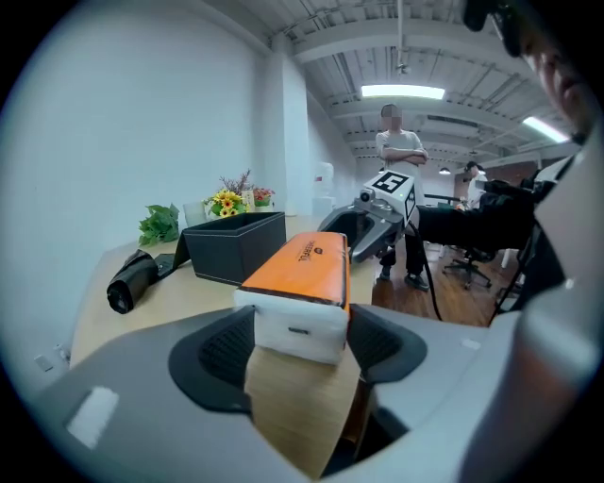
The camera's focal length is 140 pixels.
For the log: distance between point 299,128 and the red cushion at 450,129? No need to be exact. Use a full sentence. I'd need a view that shows the red cushion, and this one doesn't.
Locate the orange rectangular cardboard tissue box and estimate the distance from the camera (cm). 302,270, 12 cm
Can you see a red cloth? no
i need the depth for point 192,173
No need to be exact. Use a full sentence. Measured from the camera, point 192,173 is 76 cm away.
